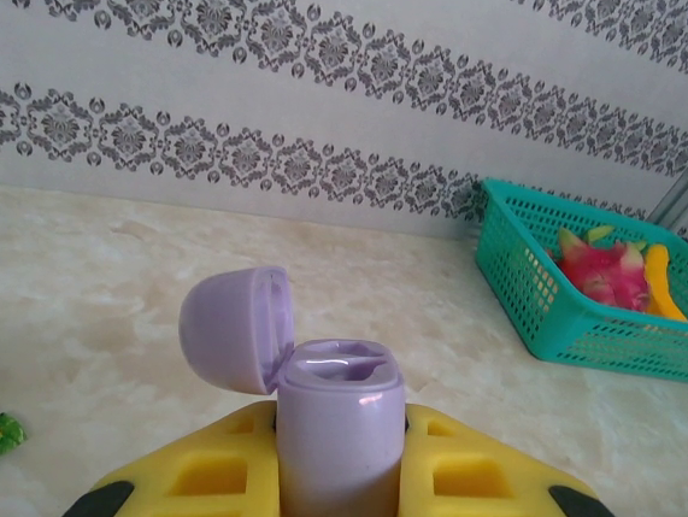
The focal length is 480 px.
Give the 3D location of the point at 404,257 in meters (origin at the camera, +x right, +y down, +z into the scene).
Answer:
(0.076, -0.001, 0.605)

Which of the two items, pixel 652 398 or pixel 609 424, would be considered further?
pixel 652 398

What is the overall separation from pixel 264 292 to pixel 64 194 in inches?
18.80

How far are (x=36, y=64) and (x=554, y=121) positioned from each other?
0.584 metres

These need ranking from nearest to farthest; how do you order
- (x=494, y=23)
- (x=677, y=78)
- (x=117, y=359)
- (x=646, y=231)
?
(x=117, y=359), (x=494, y=23), (x=677, y=78), (x=646, y=231)

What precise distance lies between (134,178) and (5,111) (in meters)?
0.124

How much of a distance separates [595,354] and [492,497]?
50.7 cm

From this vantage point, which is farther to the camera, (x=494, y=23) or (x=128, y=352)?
(x=494, y=23)

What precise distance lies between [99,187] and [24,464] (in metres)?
0.304

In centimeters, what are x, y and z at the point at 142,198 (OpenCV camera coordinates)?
(-21.9, -6.5, 51.0)

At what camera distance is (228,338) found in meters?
0.082

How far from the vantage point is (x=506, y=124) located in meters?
0.599

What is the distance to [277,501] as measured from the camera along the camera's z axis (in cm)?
6.9

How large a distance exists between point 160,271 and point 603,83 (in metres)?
0.578

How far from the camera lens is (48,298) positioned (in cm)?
36.6

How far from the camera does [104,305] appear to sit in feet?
1.243

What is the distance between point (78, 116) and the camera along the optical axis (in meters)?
0.442

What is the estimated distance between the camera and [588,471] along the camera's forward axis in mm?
409

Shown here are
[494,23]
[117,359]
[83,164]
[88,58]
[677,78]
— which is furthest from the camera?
[677,78]

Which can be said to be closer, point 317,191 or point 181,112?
point 181,112

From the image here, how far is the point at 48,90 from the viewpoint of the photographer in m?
0.422

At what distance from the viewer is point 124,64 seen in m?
0.428

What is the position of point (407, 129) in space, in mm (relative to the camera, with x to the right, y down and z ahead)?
(75, -152, 560)
